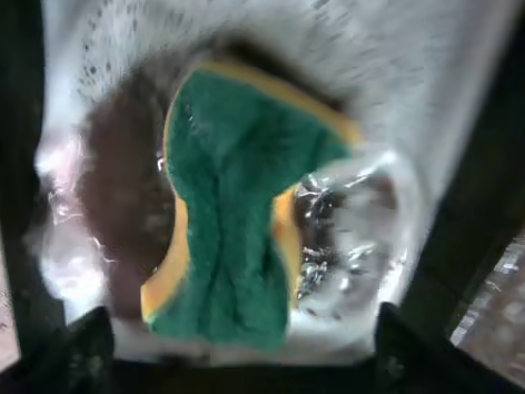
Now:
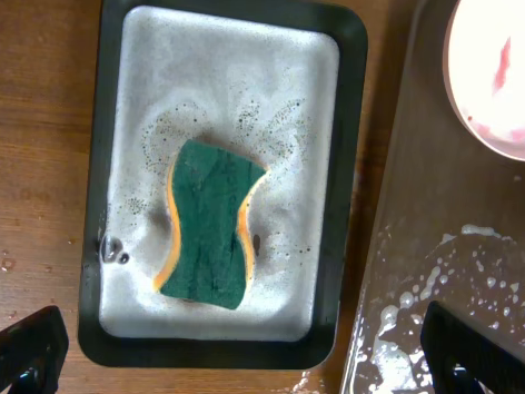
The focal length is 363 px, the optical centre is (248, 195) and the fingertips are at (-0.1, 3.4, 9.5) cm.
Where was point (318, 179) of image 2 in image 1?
[443, 144]
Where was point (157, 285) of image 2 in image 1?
[149, 310]
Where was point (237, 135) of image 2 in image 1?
[307, 46]
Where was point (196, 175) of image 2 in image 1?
[212, 143]
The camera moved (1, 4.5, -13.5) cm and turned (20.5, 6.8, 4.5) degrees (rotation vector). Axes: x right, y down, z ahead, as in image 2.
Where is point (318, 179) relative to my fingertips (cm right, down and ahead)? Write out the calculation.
Match in image 1: (443, 144)
Lens distortion: small
Without the rotation = (443, 144) rotated by (-20.5, -6.8, -4.5) degrees = (392, 262)
Shift in y = 262 - 179 = 83 px
Pixels from centre = 262 - 195 = 67 px
Depth = (focal length × move down - pixels from centre × move ahead) / shift = (363 × 4.5 - 67 × (-13.5)) / 83 = (1633.5 - (-904.5)) / 83 = 2538 / 83 = 30.6 cm
Right of the camera = (x - centre x) × depth / focal length = (318 - 248) × 30.6 / 363 = 5.9 cm
Down from the camera = (y - centre y) × depth / focal length = (179 - 195) × 30.6 / 363 = -1.3 cm
From the fingertips = (right, down, depth) - fingertips = (5.9, -1.3, 30.6) - (-0.1, 3.4, 9.5) = (6.0, -4.7, 21.1) cm
Between the fingers? no
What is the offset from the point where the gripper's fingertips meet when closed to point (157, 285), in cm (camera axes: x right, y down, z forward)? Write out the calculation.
Match in image 1: (149, 310)
Lens distortion: small
Without the rotation = (149, 310) rotated by (-20.5, -6.8, -4.5) degrees = (90, 502)
Shift in y = 502 - 285 = 217 px
Pixels from centre = 502 - 195 = 307 px
Depth = (focal length × move down - pixels from centre × move ahead) / shift = (363 × 4.5 - 307 × (-13.5)) / 217 = (1633.5 - (-4144.5)) / 217 = 5778 / 217 = 26.6 cm
Right of the camera = (x - centre x) × depth / focal length = (157 - 248) × 26.6 / 363 = -6.7 cm
Down from the camera = (y - centre y) × depth / focal length = (285 - 195) × 26.6 / 363 = 6.6 cm
From the fingertips = (right, down, depth) - fingertips = (-6.7, 6.6, 26.6) - (-0.1, 3.4, 9.5) = (-6.6, 3.2, 17.1) cm
Between the fingers? no
